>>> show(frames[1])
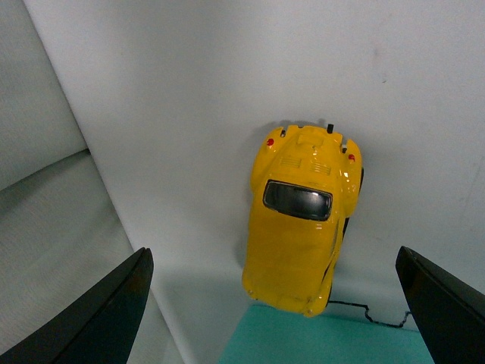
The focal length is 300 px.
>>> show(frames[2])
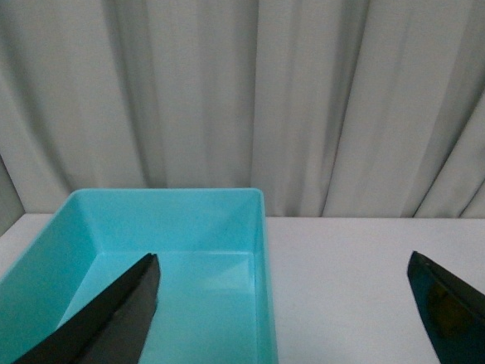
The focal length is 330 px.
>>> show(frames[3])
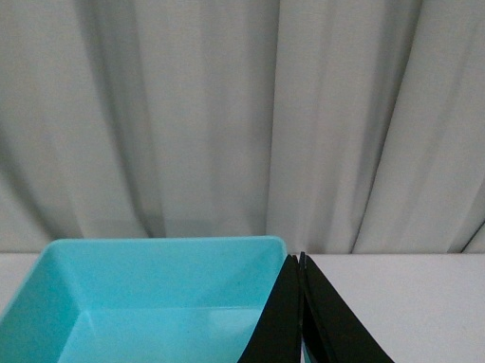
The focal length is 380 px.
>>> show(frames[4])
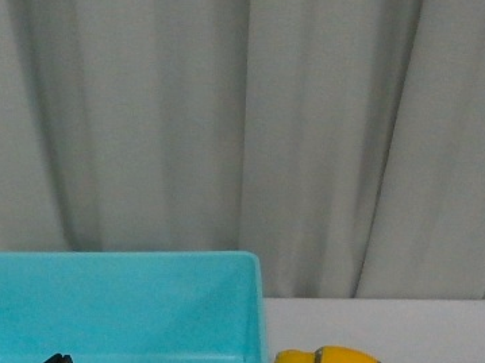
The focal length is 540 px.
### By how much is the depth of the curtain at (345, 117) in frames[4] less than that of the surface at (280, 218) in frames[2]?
96 mm

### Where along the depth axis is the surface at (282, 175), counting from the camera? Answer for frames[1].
Around 120 mm

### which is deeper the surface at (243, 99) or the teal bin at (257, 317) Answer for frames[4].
The surface at (243, 99)

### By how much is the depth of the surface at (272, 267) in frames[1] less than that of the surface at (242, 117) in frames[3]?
266 mm

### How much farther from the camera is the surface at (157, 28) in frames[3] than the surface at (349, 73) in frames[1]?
216 mm

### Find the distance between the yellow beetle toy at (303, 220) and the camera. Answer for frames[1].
Around 116 mm

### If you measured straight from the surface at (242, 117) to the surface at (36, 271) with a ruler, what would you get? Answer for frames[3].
Around 252 mm

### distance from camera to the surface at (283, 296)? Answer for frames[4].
Around 541 mm

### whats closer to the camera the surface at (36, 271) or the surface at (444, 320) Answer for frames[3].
The surface at (36, 271)

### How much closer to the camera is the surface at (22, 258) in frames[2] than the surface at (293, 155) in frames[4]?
138 mm

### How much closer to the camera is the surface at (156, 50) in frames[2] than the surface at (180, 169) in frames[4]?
73 mm

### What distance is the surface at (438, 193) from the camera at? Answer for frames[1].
Around 131 mm

